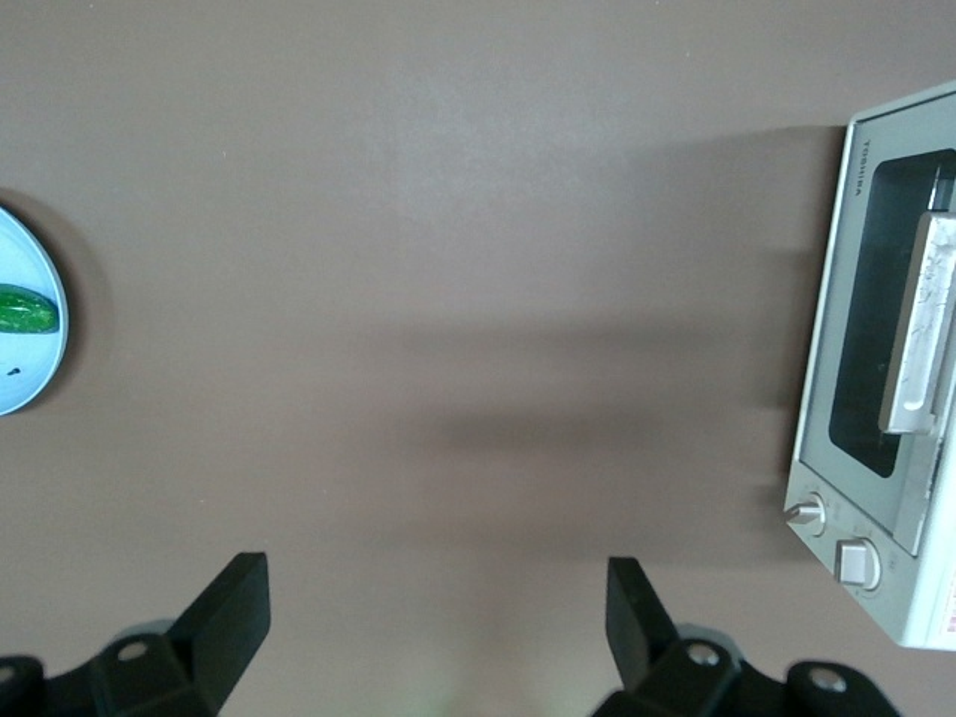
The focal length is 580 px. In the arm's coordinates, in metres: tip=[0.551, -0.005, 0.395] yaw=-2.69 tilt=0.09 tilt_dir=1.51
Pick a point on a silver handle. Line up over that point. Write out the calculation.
Silver handle: at (920, 329)
Spot straight below the gripper: (494, 328)
Gap right in the picture ≈ 0.262 m
Gap up in the picture ≈ 0.026 m
Picture right, in the arm's axes = (cos(yaw), sin(yaw)) = (cos(-2.69), sin(-2.69)) = (-0.900, -0.436)
Picture up, in the arm's axes = (-sin(yaw), cos(yaw)) = (0.436, -0.900)
Move = gap right · picture right + gap up · picture up = 0.262 · (-0.900, -0.436) + 0.026 · (0.436, -0.900) = (-0.224, -0.138) m
Goal = tip + move = (0.551, -0.005) + (-0.224, -0.138) = (0.327, -0.143) m
Length of the move = √((-0.224)² + (-0.138)²) = 0.263 m
Lined up before the move (within 0.02 m)? 0.263 ≥ 0.02, so no
